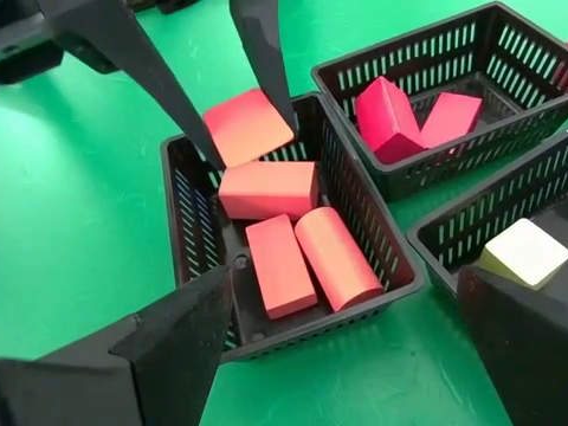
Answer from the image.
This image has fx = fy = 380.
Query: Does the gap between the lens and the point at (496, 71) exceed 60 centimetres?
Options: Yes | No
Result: No
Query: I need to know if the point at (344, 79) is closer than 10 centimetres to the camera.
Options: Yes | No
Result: No
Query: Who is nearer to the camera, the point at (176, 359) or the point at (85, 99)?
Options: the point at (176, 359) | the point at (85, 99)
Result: the point at (176, 359)
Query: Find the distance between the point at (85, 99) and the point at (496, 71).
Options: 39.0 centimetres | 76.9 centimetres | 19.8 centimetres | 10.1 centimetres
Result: 39.0 centimetres
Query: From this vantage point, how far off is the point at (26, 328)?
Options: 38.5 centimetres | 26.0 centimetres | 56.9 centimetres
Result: 26.0 centimetres
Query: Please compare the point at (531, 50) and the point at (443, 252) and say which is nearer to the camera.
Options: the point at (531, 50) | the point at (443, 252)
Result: the point at (443, 252)
